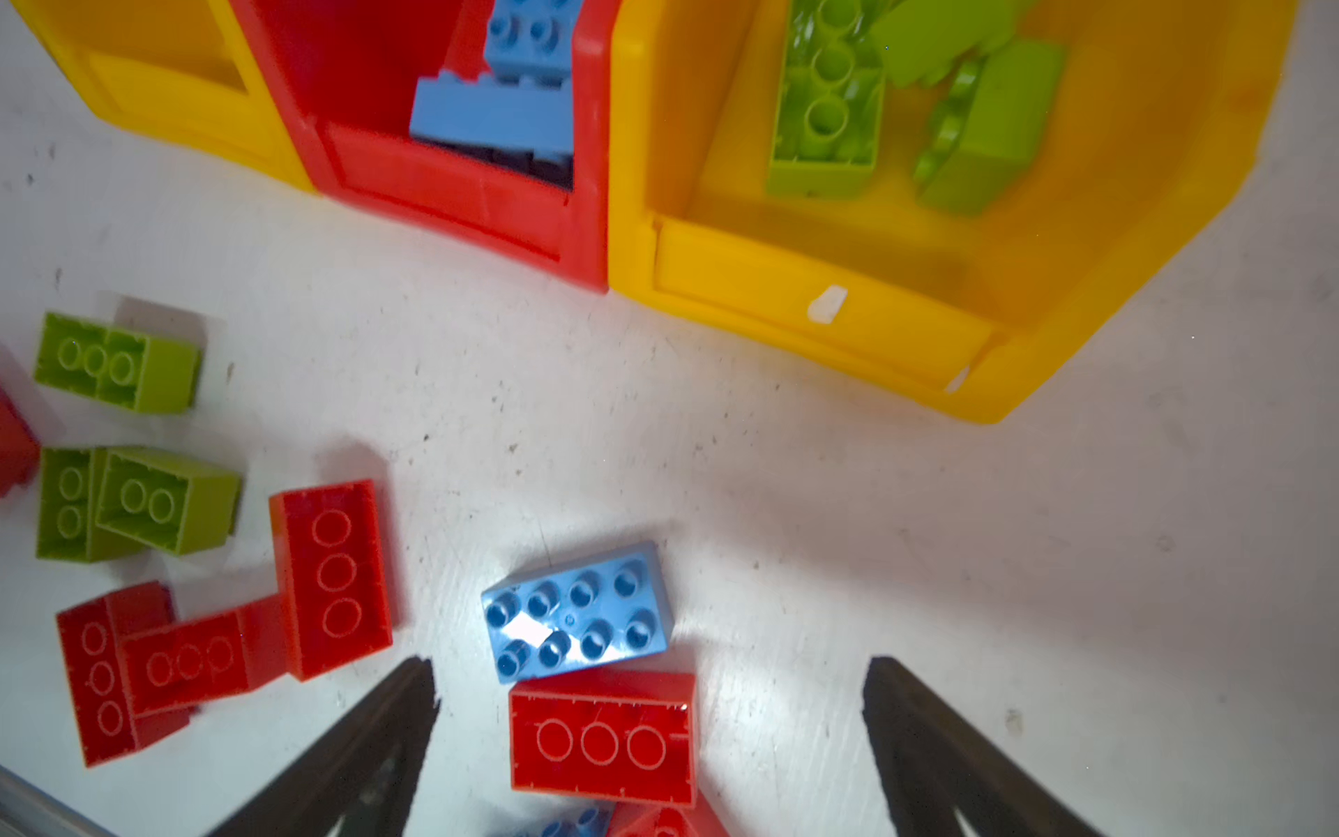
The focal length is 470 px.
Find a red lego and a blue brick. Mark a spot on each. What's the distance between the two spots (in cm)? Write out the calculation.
Red lego: at (602, 725), depth ≈ 16.1 cm
Blue brick: at (574, 617), depth ≈ 16.7 cm
Difference across the image ≈ 3.4 cm
Depth difference = 16.7 - 16.1 = 0.6 cm
Distance = sqrt(difference across the image^2 + depth difference^2) = sqrt(3.4^2 + 0.6^2) = 3.5 cm
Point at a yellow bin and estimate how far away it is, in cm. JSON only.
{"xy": [1137, 184], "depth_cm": 9.4}
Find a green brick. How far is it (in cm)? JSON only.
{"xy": [164, 495], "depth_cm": 20.4}
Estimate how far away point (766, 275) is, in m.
0.131
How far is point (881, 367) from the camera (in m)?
0.133
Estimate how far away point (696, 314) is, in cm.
14.5
